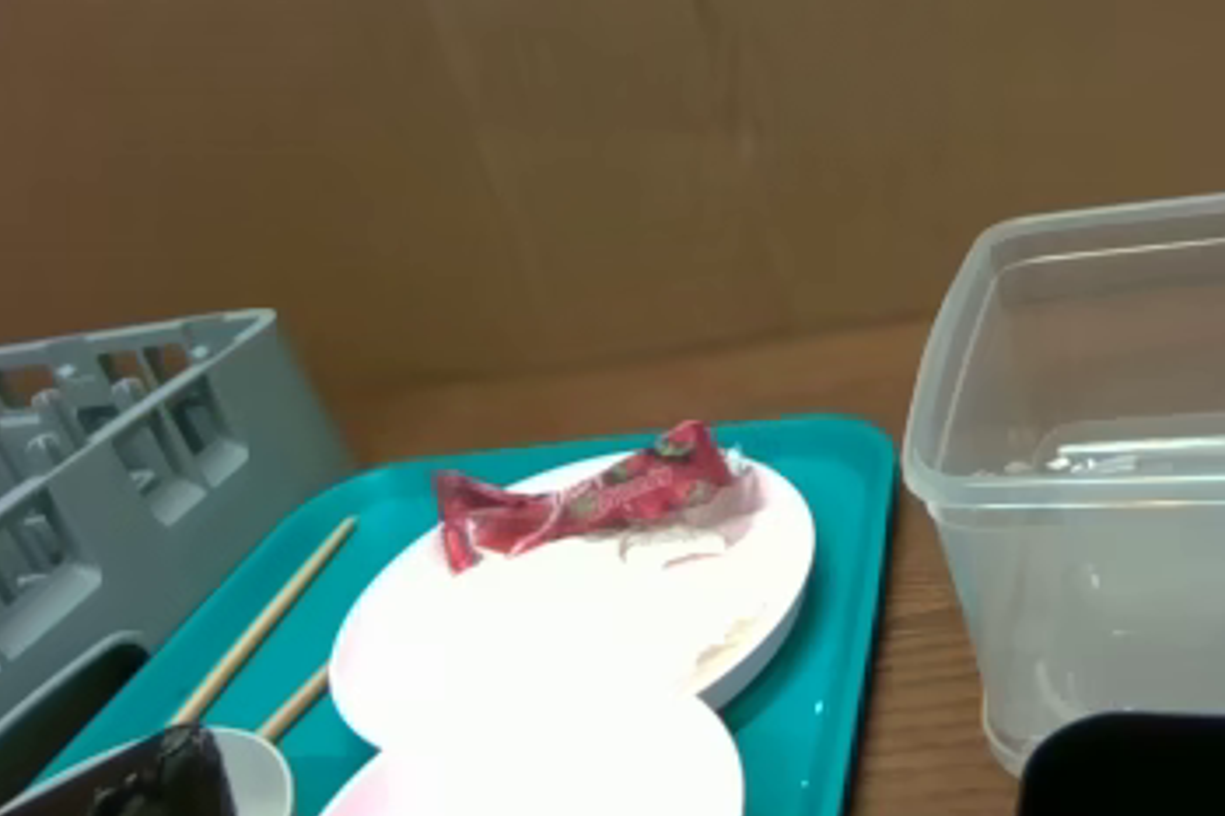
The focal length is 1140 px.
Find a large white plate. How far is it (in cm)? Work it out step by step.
Position in the image: (537, 628)
Endpoints: (331, 670), (808, 570)
Size in the image = sqrt((808 - 331)^2 + (670 - 570)^2) = 487 px
Real size ≈ 17.8 cm
Distance from the camera = focal length * real size / size in the image = 1140 * 17.8 / 487 = 41.7 cm
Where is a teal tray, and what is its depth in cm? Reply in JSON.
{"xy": [792, 716], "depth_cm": 36.7}
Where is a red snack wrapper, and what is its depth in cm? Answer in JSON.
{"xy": [495, 520], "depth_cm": 47.1}
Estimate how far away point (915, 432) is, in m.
0.311
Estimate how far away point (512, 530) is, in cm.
46.8
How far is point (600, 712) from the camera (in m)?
0.337
